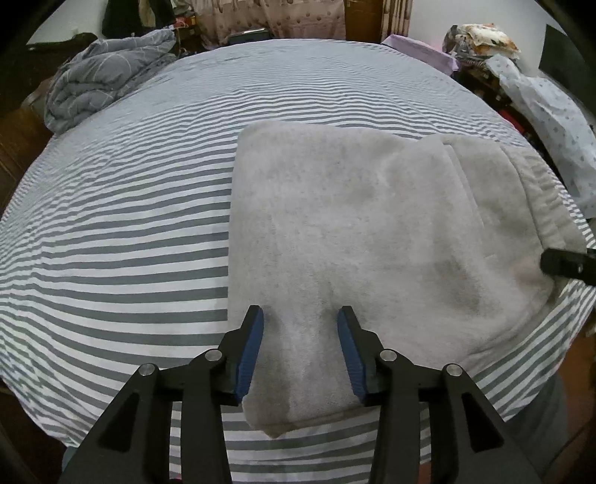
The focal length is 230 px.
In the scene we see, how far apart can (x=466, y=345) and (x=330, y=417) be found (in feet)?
0.279

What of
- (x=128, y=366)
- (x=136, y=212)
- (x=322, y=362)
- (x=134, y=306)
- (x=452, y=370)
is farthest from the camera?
(x=136, y=212)

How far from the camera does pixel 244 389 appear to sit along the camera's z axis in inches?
2.65

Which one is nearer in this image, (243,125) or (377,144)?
(377,144)

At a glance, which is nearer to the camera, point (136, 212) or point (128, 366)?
point (128, 366)

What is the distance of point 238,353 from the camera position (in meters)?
0.077

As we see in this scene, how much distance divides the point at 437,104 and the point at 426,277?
1.495ft

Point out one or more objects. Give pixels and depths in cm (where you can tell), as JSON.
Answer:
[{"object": "lilac fabric", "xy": [421, 50]}, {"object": "crumpled grey-blue duvet", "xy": [104, 82]}, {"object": "pale dotted cloth", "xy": [551, 123]}, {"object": "grey-and-white striped sheet", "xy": [130, 223], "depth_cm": 18.3}]

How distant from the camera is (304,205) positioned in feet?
0.462

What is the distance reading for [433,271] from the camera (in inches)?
4.66

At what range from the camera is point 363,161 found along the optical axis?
153mm

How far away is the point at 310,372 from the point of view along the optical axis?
0.101 meters

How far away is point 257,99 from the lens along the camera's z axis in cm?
30.8

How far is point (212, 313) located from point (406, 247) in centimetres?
13.3

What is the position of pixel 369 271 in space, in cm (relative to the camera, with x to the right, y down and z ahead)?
(3.9, 1.1, 12.2)

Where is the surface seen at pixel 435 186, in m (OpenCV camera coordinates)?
(0.097, -0.046, 0.137)

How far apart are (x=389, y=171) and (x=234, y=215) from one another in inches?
4.46

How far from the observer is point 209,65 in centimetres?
53.0
